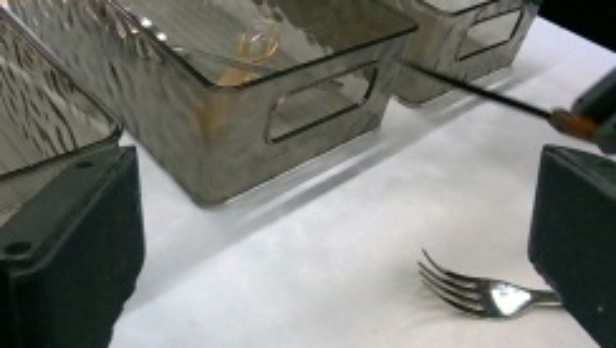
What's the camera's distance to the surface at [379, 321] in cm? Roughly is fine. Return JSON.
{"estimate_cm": 26}
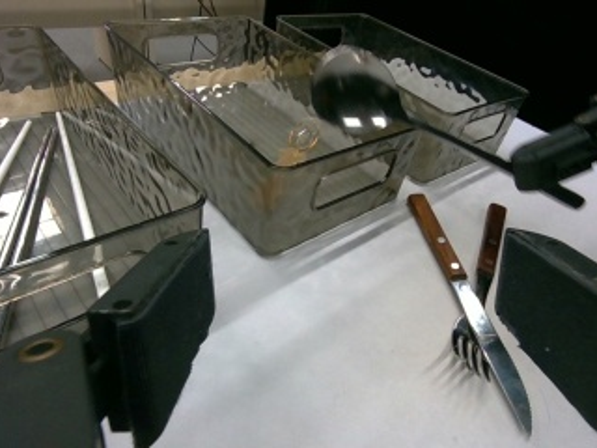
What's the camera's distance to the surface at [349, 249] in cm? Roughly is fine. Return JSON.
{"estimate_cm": 30}
